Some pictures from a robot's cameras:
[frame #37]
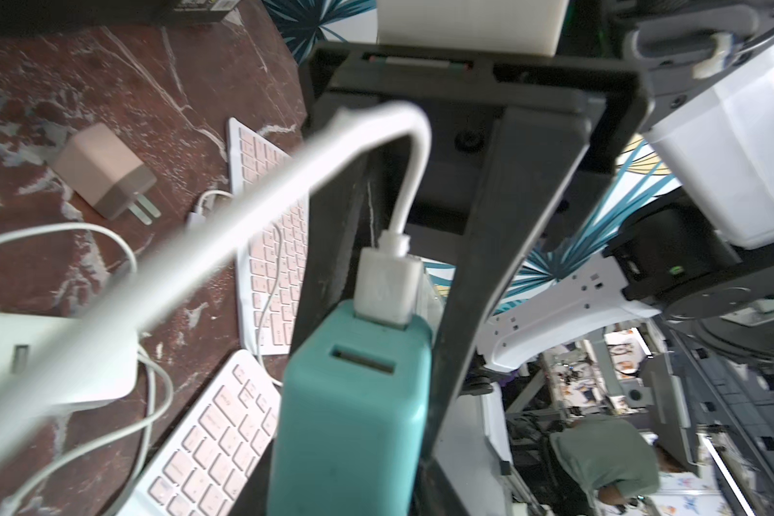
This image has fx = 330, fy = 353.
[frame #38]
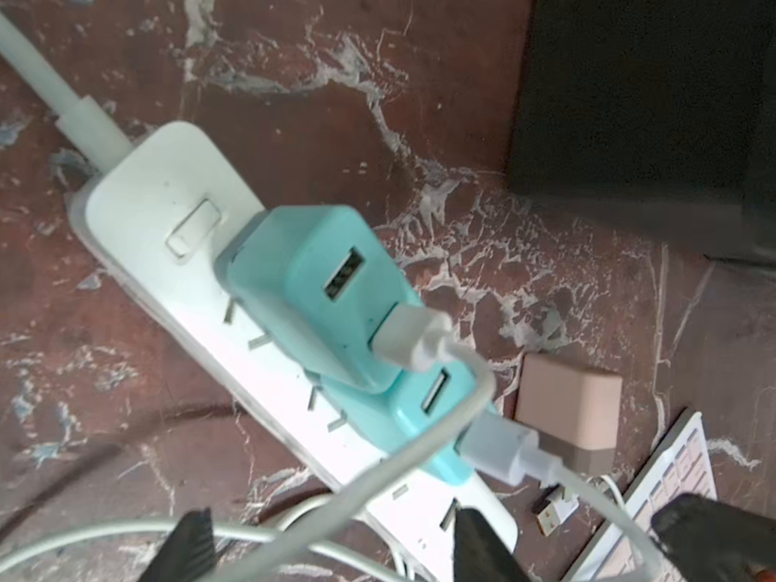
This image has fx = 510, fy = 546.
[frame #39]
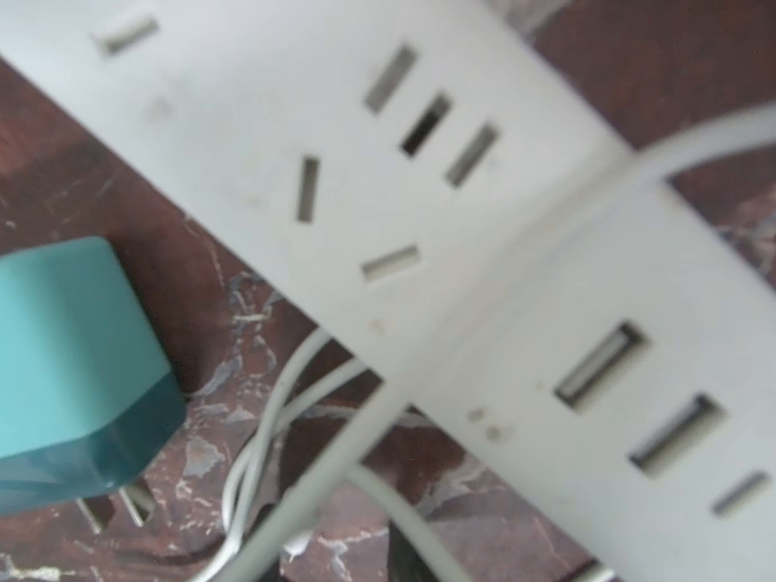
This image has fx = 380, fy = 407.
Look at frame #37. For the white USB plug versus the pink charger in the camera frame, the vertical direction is down.
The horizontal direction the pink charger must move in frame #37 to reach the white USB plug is right.
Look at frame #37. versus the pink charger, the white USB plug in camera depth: closer
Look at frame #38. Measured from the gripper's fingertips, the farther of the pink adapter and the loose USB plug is the loose USB plug.
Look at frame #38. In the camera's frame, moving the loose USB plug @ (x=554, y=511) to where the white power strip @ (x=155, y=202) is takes 16.9 centimeters left, 14.6 centimeters up and 13.8 centimeters back.
